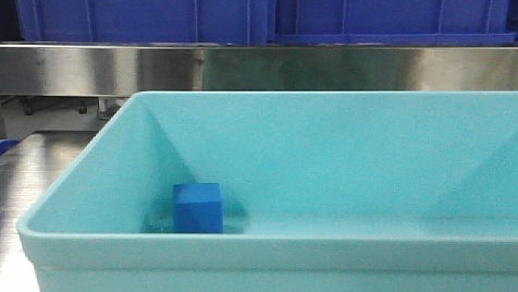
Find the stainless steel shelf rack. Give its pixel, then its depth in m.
(28, 71), 0.635 m
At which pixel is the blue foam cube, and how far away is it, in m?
(199, 207), 0.377 m
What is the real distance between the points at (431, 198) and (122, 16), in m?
0.466
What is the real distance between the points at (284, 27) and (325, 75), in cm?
19.9
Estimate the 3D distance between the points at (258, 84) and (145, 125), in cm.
25.3
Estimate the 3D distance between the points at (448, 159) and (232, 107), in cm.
17.3
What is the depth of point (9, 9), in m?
0.784
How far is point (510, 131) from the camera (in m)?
0.408
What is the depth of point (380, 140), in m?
0.410
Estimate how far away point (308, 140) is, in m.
0.413
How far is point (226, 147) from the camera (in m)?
0.419
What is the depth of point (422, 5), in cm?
76.9
